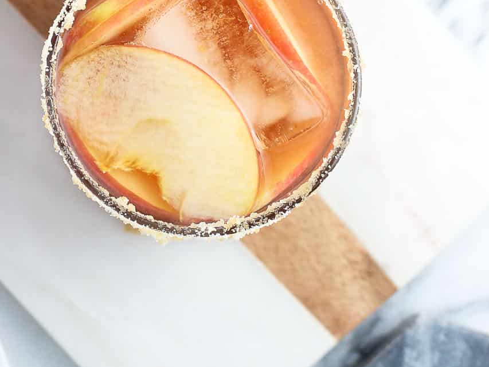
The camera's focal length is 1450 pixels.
* **camera-to-thin apple slice at pixel (163, 127) distance:** 15.4 inches
* **direct distance the drink rim sugar coating at pixel (122, 202)–the ice cube at pixel (239, 62):** 2.0 inches
* **sensor-to-amber colored drink at pixel (201, 83) distance:** 15.3 inches
* **dist the thin apple slice at pixel (163, 127) to the amber colored drink at pixel (201, 83):** 0.6 inches
* **camera range to the ice cube at pixel (239, 62):** 15.8 inches
* **the drink rim sugar coating at pixel (122, 202) depth:** 15.6 inches
* **the spot at (62, 273) depth:** 18.0 inches
